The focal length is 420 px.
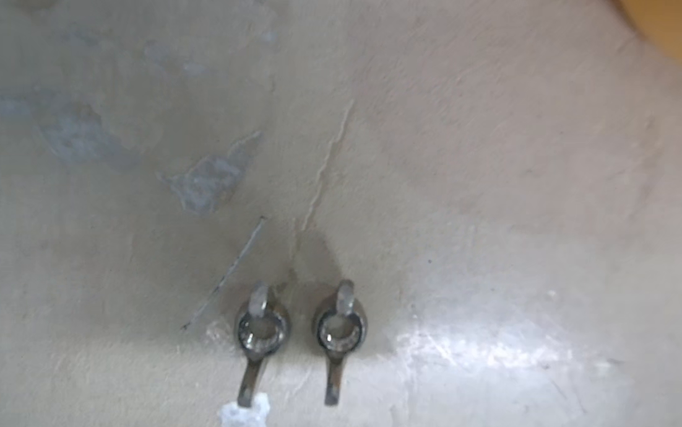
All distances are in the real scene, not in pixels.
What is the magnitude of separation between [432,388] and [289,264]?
0.184 feet

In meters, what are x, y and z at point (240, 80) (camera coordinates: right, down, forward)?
(-0.026, -0.033, 0.111)

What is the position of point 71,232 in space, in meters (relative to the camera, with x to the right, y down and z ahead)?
(-0.075, 0.005, 0.118)

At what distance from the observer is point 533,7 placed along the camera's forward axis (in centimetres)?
10.6

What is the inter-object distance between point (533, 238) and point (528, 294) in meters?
0.02

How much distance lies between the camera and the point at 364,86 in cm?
11.1

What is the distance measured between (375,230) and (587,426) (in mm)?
89

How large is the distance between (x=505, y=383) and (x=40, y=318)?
139mm

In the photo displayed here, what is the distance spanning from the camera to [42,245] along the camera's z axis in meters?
0.12

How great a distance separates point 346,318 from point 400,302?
0.64 inches

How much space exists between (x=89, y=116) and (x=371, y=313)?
0.302 ft

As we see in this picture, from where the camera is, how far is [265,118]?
11.2 centimetres

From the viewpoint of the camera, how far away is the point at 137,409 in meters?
0.13

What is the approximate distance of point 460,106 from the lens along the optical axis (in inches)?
4.39

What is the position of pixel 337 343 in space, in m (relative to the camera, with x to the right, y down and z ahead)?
(-0.001, 0.035, 0.118)

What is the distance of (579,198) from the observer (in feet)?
0.38

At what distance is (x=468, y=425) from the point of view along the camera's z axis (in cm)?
12.8

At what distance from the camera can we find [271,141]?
0.11m
